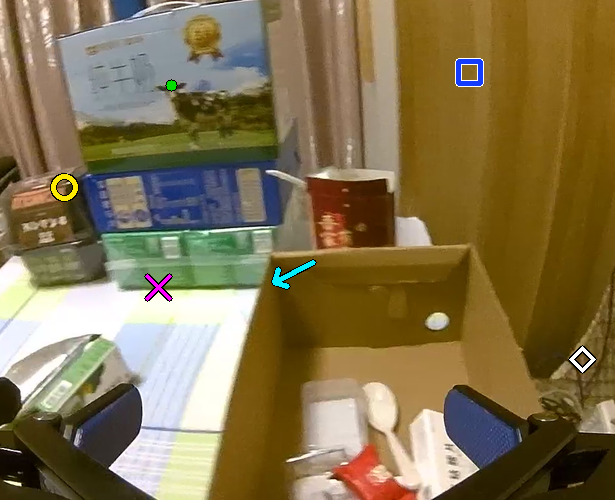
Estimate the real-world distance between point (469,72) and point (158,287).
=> 58.9 cm
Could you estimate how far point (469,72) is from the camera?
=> 67.5 cm
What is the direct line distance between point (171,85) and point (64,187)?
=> 24.8 cm
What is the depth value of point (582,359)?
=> 81.4 cm
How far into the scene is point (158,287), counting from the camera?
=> 66.7 cm
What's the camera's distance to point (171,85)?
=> 51.5 cm
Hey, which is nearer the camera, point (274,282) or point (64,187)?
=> point (274,282)
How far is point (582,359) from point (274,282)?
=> 71.1 cm
